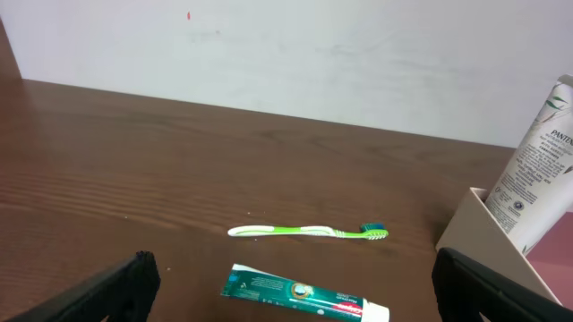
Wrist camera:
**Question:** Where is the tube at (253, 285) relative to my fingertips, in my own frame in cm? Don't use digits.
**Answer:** left: three centimetres / down: fourteen centimetres / forward: eleven centimetres

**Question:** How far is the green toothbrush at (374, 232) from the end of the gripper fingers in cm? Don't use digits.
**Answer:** twenty-eight centimetres

